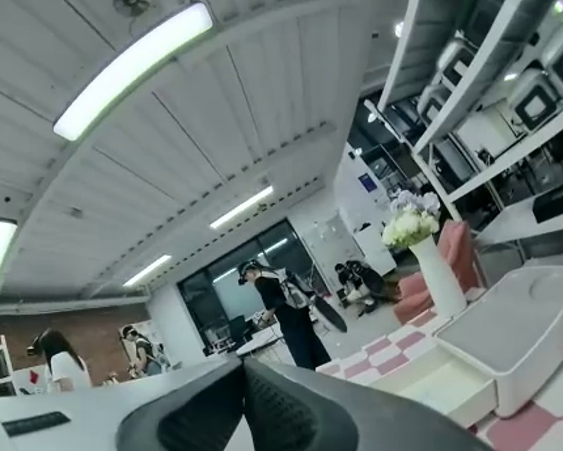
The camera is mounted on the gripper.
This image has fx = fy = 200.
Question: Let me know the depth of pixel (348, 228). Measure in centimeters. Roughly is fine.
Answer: about 449 cm

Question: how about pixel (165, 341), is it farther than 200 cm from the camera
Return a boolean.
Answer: true

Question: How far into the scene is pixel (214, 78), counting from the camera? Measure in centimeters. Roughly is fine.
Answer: about 164 cm

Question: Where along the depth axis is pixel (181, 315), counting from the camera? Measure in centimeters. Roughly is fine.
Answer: about 409 cm

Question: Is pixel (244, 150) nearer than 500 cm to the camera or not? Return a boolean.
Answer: true

